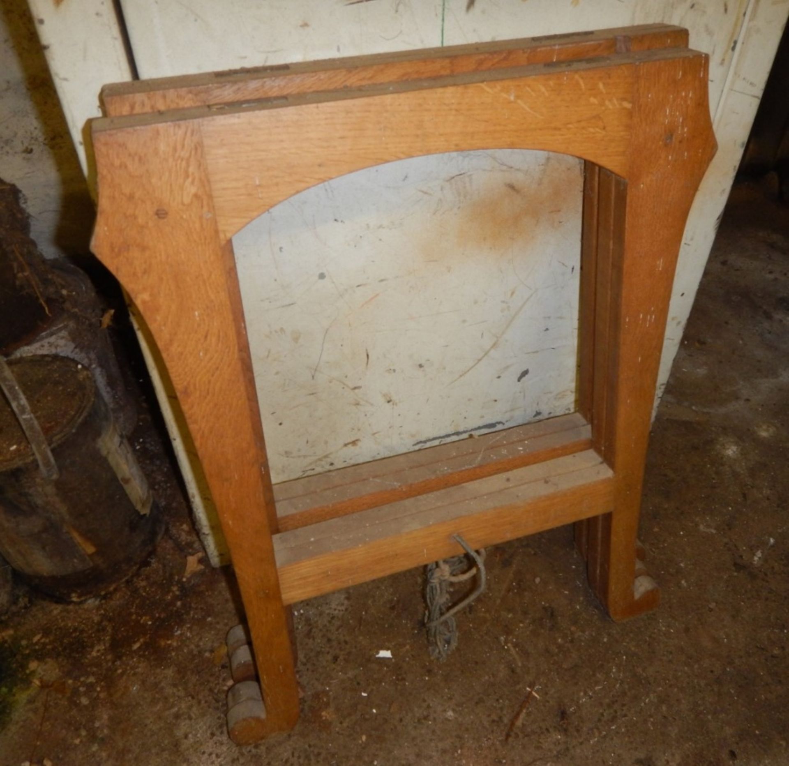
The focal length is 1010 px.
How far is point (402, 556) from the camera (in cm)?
134.2
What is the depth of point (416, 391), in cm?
149.8
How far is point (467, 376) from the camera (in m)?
1.510
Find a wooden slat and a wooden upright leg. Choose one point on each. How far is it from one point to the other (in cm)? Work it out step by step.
Wooden slat: at (377, 67), depth ≈ 108.0 cm
Wooden upright leg: at (201, 358), depth ≈ 109.8 cm
Difference in the image plane ≈ 36.7 cm
Depth difference = 109.8 - 108.0 = 1.8 cm
Total distance = √(difference in the image plane² + depth difference²) = √(36.7² + 1.8²) = 36.7 cm
